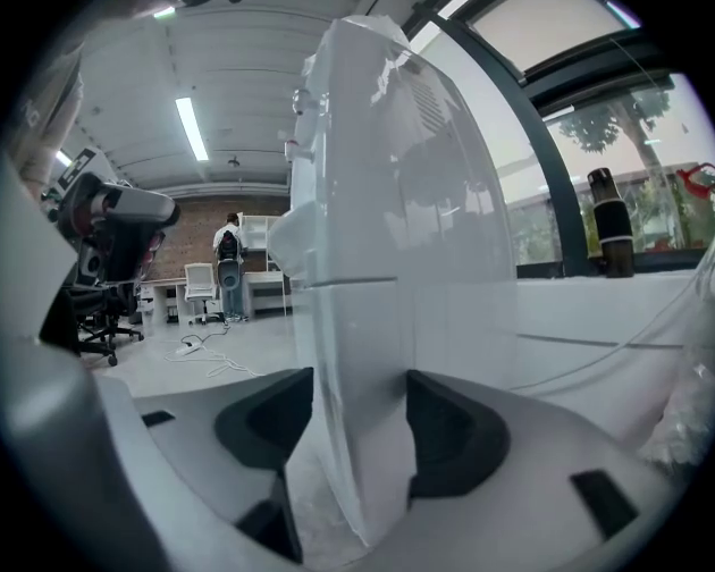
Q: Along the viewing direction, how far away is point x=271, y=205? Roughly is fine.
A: Close to 3.22 metres.
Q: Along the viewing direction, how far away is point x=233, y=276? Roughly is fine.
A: Close to 2.10 metres.
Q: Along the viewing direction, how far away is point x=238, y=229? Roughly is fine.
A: Close to 2.19 metres.
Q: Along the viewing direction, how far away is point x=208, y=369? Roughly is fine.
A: Close to 0.72 metres.
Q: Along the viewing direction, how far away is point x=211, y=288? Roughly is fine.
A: Close to 2.09 metres.
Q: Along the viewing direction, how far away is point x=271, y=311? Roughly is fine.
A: Close to 3.13 metres.
